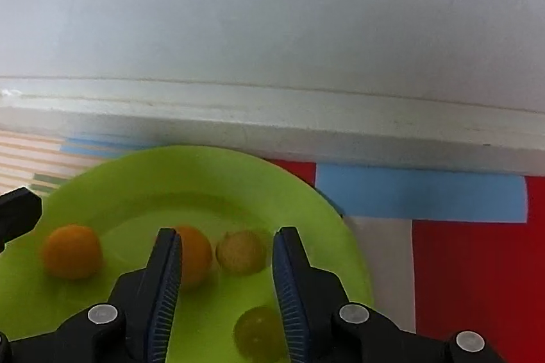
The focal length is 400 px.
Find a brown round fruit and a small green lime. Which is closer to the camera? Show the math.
Brown round fruit: pixel (240, 252), depth ≈ 20.8 cm
Small green lime: pixel (258, 333), depth ≈ 16.9 cm
Compare the depths: 16.9 < 20.8
Closer to the camera: small green lime
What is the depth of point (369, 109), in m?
0.24
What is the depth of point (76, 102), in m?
0.28
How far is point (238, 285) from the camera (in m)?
0.21
